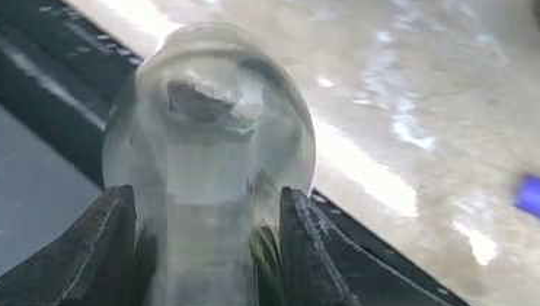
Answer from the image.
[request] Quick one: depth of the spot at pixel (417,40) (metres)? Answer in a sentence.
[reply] From the lens, the spot at pixel (417,40) is about 0.461 m away.
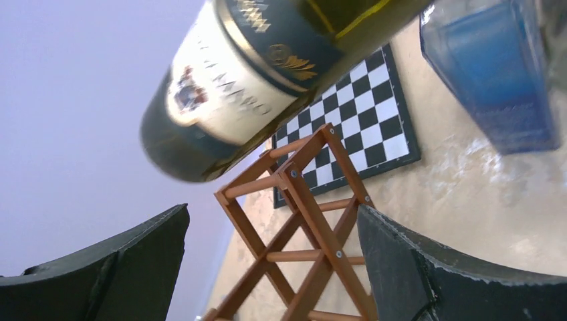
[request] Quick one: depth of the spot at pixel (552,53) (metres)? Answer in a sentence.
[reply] From the lens, the spot at pixel (552,53) is about 0.355 m away.
